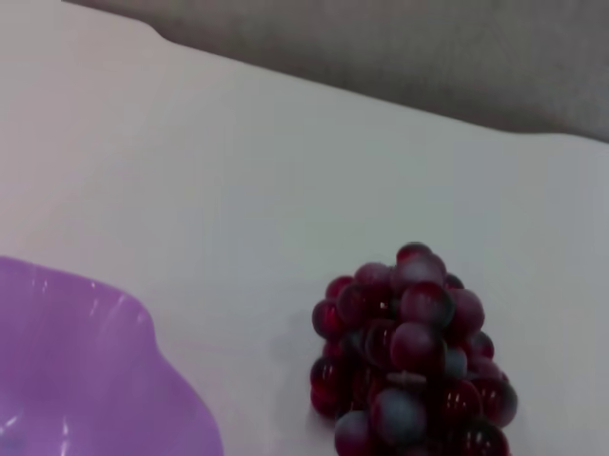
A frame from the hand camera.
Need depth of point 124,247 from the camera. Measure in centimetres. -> 33.6 centimetres.
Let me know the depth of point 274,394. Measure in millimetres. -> 267 millimetres.
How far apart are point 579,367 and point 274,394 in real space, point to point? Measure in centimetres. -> 15.4 centimetres.
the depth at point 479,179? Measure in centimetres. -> 41.4 centimetres.
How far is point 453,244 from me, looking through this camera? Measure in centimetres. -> 35.8 centimetres.
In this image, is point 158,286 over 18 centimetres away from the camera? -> Yes.
